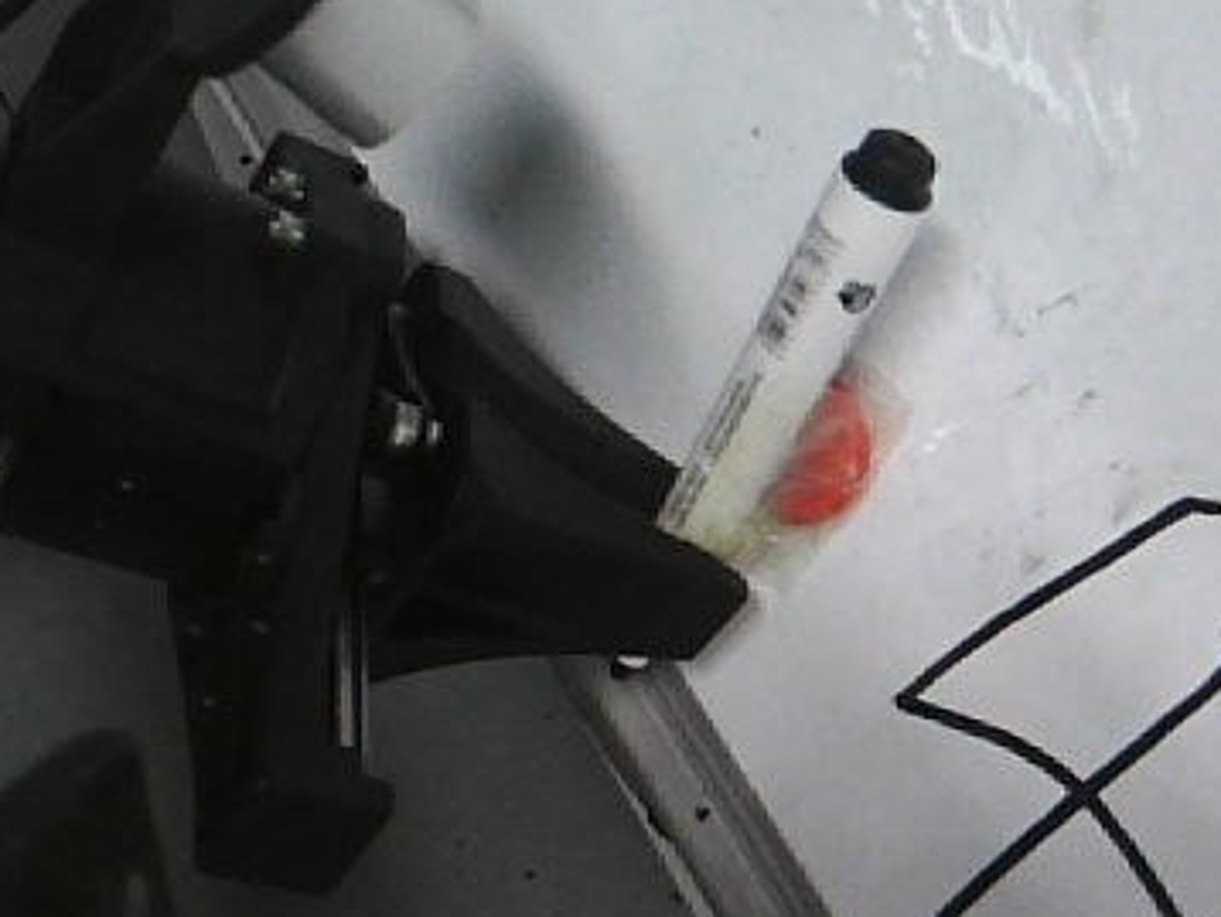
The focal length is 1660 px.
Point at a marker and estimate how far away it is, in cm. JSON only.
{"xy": [868, 216], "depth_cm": 26.5}
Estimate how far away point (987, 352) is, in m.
0.29
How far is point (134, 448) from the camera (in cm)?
23.7
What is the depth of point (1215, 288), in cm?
26.4
